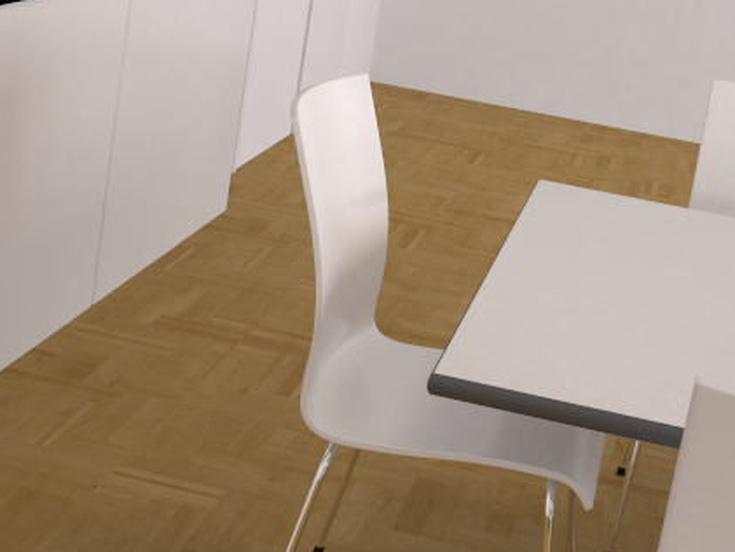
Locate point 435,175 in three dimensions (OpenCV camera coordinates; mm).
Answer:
(272, -401, 6176)

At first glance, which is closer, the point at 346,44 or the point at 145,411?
the point at 145,411

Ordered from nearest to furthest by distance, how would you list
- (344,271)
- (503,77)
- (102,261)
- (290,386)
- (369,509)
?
(344,271)
(369,509)
(290,386)
(102,261)
(503,77)

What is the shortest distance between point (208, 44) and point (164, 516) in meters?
1.93

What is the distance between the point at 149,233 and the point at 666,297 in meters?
2.34

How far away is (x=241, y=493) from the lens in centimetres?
321

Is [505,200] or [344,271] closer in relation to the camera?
[344,271]

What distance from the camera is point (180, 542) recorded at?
298 cm

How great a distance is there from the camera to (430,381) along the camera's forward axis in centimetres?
194

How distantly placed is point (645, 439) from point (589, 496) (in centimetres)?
44

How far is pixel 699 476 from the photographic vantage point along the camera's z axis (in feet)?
4.88

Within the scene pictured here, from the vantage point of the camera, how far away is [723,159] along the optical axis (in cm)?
335

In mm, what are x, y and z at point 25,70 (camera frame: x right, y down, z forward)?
(-746, -447, 3369)

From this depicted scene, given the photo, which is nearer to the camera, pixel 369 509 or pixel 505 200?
pixel 369 509

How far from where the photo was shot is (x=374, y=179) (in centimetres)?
270

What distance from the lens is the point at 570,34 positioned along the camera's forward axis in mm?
7733

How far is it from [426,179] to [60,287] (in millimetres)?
2459

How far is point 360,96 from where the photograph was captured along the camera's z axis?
267 centimetres

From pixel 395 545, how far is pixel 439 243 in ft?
7.29

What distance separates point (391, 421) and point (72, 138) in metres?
1.58

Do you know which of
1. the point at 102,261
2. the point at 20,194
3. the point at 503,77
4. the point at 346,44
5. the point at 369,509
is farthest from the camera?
the point at 503,77

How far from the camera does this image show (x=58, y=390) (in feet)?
11.7

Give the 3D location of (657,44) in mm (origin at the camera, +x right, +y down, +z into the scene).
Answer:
(1454, -1155, 7653)
